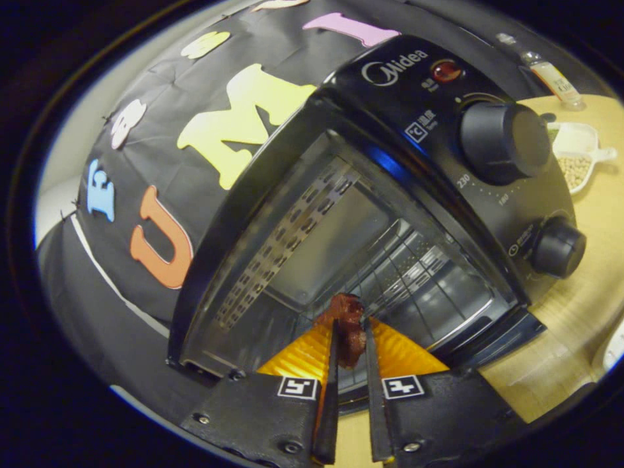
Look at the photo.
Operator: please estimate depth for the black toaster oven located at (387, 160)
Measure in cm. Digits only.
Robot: 6.4
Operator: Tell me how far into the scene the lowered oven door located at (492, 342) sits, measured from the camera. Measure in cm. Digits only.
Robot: 7.6
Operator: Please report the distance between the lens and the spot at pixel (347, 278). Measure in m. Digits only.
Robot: 0.308
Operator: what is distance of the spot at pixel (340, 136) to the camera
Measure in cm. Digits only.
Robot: 6.6
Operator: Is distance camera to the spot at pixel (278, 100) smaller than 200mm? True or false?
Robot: False.
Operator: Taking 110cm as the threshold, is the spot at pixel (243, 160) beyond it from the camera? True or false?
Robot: False.
